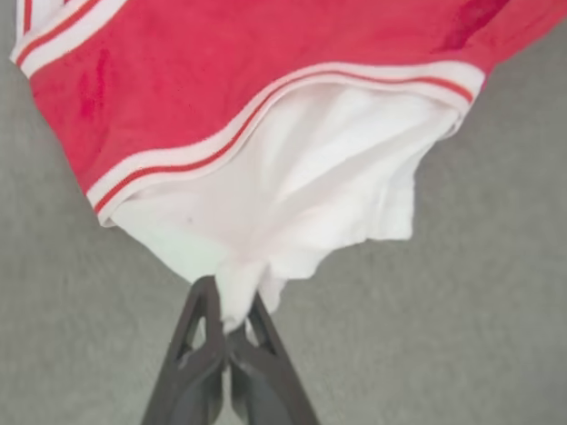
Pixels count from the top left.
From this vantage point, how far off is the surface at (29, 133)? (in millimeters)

~212 millimeters

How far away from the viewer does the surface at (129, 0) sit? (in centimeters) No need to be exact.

~18 centimeters

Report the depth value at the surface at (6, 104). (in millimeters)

~212 millimeters

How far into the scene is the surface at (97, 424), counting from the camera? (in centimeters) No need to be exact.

~20 centimeters

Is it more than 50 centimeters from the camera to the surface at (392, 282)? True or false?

false

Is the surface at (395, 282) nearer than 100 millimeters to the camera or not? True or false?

false

